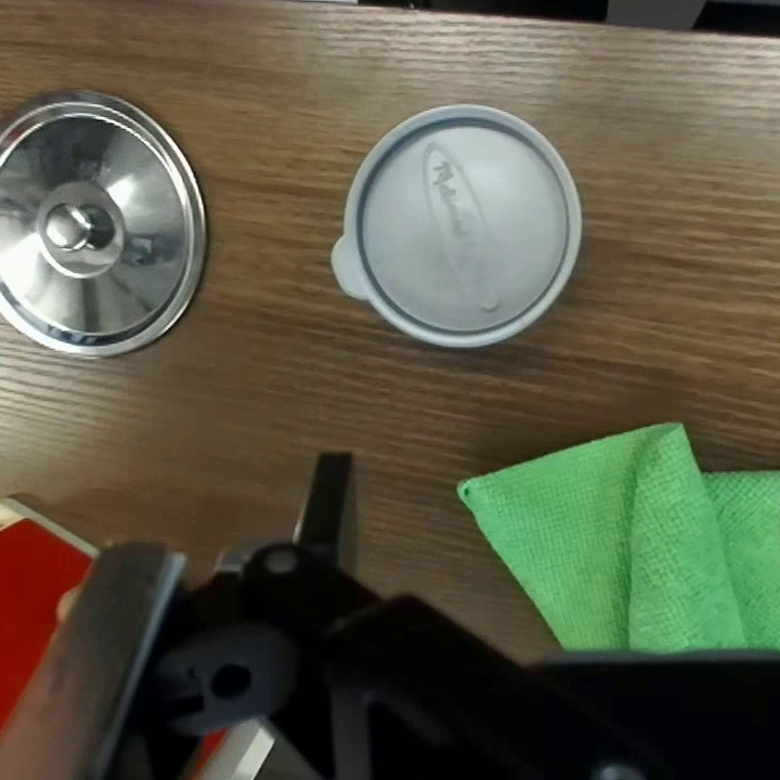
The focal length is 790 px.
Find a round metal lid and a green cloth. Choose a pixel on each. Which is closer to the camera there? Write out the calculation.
Round metal lid: at (86, 207), depth ≈ 31.2 cm
Green cloth: at (639, 545), depth ≈ 27.9 cm
Comparison: 27.9 < 31.2
Closer to the camera: green cloth
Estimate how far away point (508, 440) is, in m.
0.301
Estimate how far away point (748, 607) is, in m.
0.285
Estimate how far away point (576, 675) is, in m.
0.089
